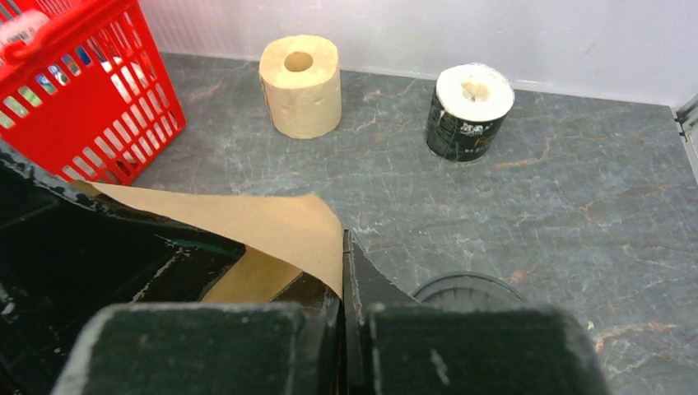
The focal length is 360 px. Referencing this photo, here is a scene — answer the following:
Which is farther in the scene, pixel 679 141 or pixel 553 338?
pixel 679 141

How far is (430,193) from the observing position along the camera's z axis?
51.3 centimetres

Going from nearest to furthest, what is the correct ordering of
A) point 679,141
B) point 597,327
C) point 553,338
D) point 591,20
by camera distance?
1. point 553,338
2. point 597,327
3. point 591,20
4. point 679,141

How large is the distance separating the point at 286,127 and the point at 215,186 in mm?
137

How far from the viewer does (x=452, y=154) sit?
0.516m

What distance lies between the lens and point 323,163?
0.540 metres

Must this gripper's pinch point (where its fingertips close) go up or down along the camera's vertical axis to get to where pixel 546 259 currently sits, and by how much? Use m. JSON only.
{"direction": "down", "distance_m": 0.063}

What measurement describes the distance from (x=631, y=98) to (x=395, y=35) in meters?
0.413

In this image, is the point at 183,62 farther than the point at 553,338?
Yes

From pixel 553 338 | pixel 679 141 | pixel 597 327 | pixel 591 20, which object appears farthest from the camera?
pixel 679 141

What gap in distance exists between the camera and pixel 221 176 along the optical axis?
0.531m

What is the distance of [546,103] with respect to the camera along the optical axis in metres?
0.591

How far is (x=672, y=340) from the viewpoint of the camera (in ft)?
1.366

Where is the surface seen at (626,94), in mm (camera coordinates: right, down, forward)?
(467, -174, 588)

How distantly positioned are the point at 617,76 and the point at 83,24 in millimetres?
727

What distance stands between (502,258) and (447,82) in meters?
0.245

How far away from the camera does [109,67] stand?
0.408 meters

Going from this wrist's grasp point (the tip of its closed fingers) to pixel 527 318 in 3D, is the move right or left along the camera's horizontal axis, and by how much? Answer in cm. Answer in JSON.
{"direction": "right", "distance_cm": 1.9}

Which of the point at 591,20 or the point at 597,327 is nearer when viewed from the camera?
the point at 597,327

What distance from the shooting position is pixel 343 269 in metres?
0.101

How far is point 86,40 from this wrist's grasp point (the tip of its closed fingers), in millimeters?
373

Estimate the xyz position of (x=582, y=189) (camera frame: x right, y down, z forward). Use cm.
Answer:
(34.2, -1.2, 51.3)

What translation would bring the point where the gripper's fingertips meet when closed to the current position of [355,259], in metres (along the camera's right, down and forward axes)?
(0.005, 0.001, -0.040)

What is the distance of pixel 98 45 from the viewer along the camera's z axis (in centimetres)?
37.1

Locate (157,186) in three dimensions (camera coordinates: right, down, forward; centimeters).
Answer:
(-28.3, -1.7, 52.5)

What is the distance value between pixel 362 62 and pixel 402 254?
352 mm

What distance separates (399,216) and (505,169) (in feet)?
0.596
